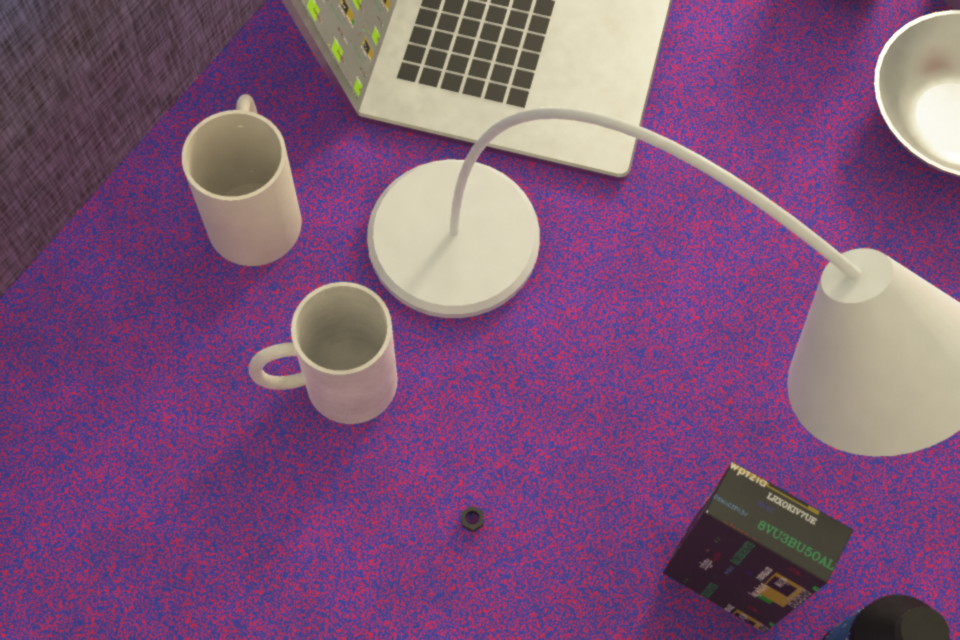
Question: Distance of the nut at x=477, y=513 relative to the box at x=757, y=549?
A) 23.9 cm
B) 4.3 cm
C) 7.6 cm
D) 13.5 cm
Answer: A

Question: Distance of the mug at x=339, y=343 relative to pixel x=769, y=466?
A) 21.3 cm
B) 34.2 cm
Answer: B

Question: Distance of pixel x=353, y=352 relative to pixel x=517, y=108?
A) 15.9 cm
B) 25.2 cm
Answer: B

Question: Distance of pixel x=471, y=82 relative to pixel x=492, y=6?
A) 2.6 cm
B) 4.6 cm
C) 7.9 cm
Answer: C

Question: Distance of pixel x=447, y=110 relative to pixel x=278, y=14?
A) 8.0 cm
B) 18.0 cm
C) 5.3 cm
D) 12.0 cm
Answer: B

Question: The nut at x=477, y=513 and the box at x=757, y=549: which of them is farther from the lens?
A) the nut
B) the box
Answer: A

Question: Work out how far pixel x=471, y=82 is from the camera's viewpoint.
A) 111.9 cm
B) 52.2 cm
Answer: A

